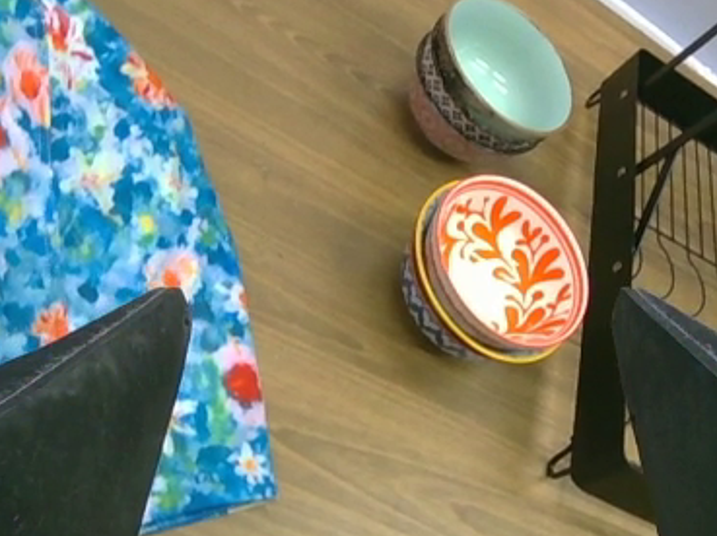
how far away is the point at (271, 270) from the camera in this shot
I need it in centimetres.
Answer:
About 47.9 centimetres
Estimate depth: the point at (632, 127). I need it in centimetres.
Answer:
About 60.9 centimetres
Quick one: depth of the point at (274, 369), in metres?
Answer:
About 0.453 metres
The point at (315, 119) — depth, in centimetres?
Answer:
About 54.7 centimetres
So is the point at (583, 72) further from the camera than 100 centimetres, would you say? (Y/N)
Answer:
N
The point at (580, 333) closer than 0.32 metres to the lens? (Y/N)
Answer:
N
